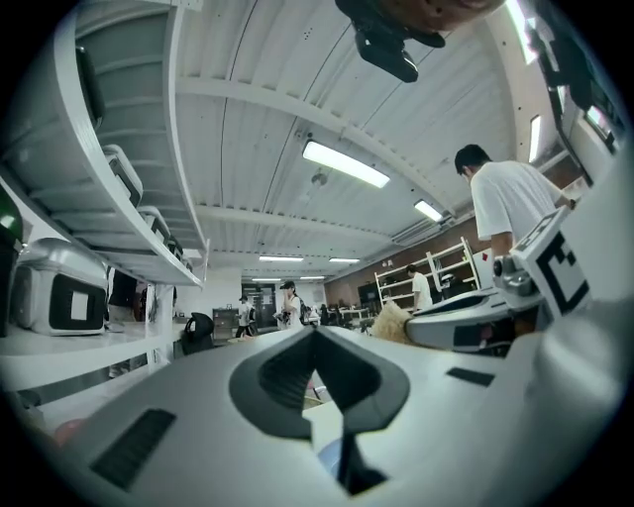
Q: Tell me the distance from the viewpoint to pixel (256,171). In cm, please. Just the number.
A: 184.7
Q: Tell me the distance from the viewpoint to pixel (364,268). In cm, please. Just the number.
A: 557.4
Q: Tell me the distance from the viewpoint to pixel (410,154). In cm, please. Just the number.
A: 176.2
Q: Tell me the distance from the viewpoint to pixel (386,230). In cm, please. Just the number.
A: 403.3
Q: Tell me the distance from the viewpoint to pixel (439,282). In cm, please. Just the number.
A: 317.7
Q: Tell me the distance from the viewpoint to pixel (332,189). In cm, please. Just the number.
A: 239.2
